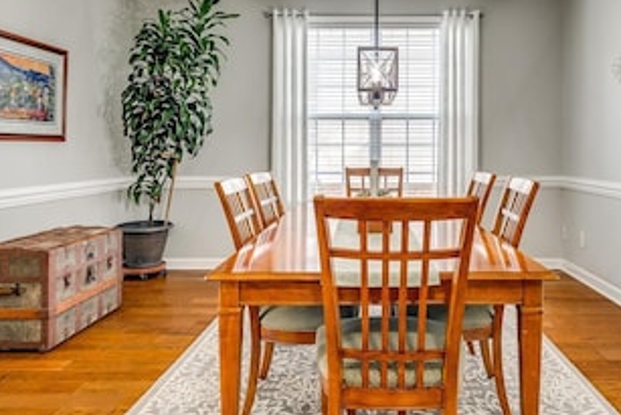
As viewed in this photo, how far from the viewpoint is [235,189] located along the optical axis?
2.62 metres

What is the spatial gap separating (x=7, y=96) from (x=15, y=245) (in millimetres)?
953

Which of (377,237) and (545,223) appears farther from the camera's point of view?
(545,223)

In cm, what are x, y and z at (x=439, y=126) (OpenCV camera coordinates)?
(121, -76, 523)

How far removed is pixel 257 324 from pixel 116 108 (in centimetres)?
344

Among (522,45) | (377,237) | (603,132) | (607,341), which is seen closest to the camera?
(377,237)

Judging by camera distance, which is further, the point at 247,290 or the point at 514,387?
the point at 514,387

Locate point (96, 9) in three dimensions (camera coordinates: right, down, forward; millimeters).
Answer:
(-1715, -1624, 4741)

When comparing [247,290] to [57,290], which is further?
[57,290]

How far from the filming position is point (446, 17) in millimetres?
5059

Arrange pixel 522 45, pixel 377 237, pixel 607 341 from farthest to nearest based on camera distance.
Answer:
pixel 522 45 → pixel 607 341 → pixel 377 237

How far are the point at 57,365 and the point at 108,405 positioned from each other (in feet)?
2.12

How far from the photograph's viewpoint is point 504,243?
226cm

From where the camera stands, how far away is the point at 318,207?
1537 millimetres

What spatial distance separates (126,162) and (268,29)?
1744 millimetres

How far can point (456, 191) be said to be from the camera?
208 inches

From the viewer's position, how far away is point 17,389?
2.94 metres

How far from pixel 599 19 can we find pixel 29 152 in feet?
13.9

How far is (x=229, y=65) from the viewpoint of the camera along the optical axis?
5340 millimetres

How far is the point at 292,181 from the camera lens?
5.35 metres

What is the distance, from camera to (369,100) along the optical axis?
325 centimetres

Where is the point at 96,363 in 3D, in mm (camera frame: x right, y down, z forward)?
(-1084, 780, 3228)

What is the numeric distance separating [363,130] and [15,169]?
2815 millimetres
